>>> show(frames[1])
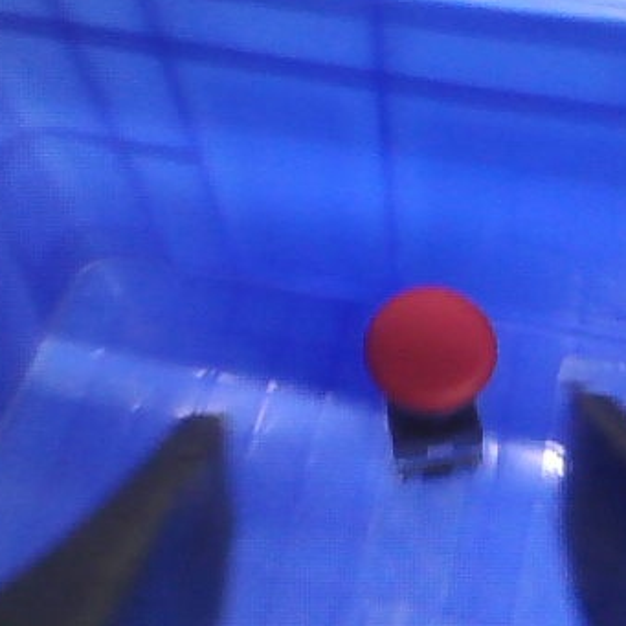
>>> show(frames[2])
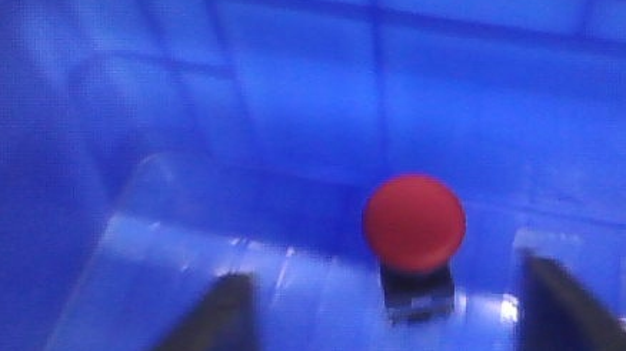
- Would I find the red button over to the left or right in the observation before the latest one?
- right
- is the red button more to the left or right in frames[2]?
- right
